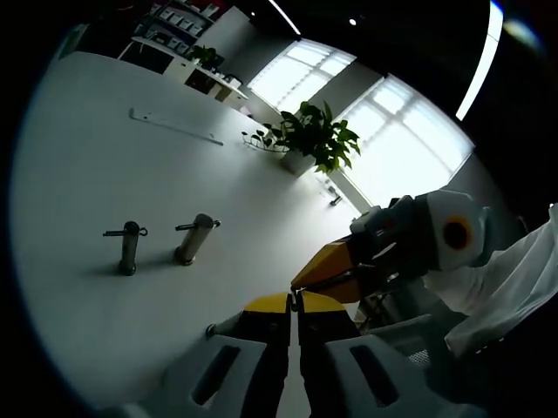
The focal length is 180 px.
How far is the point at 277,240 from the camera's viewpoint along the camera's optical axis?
35.9cm

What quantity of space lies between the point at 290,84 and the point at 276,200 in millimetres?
3419

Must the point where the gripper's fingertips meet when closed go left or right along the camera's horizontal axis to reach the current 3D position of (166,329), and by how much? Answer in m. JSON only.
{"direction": "left", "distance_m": 0.114}

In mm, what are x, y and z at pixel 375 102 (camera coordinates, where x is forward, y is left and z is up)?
(2194, -1261, 1648)

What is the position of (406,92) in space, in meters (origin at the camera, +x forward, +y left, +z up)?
(1.942, -1.751, 1.813)

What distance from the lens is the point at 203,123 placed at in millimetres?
495

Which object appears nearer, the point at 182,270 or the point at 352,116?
the point at 182,270

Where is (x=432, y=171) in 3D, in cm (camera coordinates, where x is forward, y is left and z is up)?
(188.9, -187.8, 55.1)

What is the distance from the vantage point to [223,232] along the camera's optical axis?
265mm

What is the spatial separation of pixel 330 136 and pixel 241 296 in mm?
766

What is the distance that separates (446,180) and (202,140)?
2.70 meters

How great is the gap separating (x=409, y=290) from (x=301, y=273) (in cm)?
202.2

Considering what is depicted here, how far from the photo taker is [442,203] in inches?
4.37

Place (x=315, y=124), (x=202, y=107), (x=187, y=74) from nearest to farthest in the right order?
(x=202, y=107)
(x=315, y=124)
(x=187, y=74)

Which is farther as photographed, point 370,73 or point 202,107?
point 370,73

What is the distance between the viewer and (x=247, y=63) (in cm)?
337.0

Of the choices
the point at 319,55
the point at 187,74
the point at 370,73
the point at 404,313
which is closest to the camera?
the point at 404,313

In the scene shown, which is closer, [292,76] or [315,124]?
[315,124]

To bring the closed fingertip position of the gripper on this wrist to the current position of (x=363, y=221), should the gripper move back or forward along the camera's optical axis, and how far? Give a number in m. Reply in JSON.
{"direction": "forward", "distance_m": 0.023}

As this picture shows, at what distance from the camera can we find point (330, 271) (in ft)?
0.41

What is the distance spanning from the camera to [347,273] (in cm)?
12.9

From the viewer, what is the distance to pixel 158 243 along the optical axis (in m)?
0.17

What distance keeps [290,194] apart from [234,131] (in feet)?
1.15

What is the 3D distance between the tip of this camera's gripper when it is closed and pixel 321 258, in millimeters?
34

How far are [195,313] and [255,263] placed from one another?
13.1 centimetres

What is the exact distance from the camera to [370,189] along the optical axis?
229.9 centimetres

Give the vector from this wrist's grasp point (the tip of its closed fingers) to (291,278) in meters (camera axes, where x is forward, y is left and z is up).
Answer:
(0.188, 0.002, -0.054)
